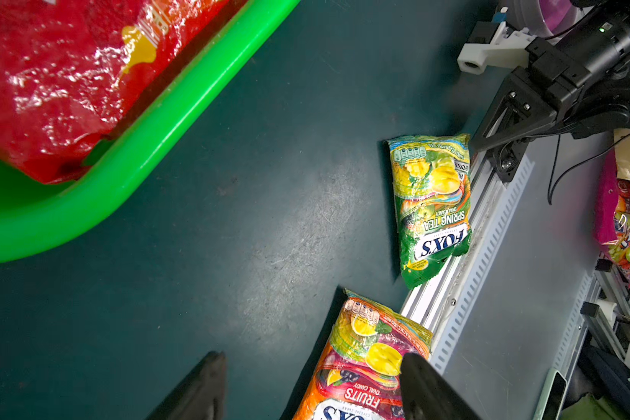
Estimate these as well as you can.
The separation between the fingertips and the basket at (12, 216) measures thirteen centimetres.
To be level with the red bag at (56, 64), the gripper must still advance six centimetres.
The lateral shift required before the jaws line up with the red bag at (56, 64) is eleven centimetres left.
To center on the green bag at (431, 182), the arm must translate right.
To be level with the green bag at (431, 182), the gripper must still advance twenty-three centimetres.
